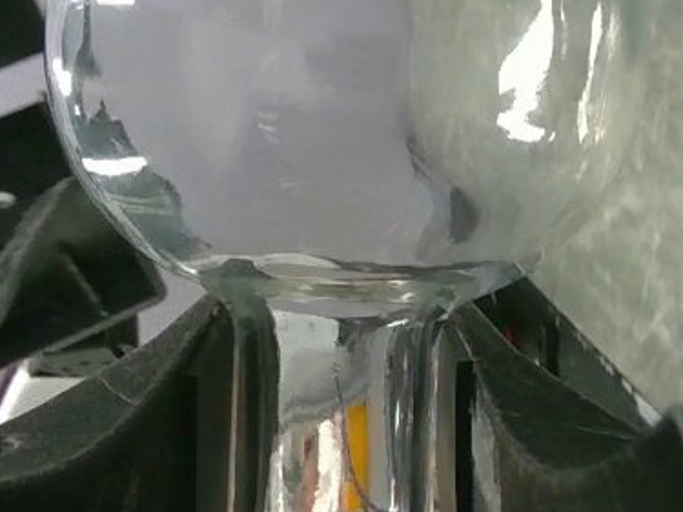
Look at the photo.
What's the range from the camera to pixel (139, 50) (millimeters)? Its depth is about 98 mm.
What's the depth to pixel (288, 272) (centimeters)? Close to 10.4 cm.
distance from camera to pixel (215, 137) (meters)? Depth: 0.097 m.
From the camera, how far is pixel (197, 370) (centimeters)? It's roughly 10.2 cm from the lens.
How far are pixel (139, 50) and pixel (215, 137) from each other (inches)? Straight line: 0.6 in.
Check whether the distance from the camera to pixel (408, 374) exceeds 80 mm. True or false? True
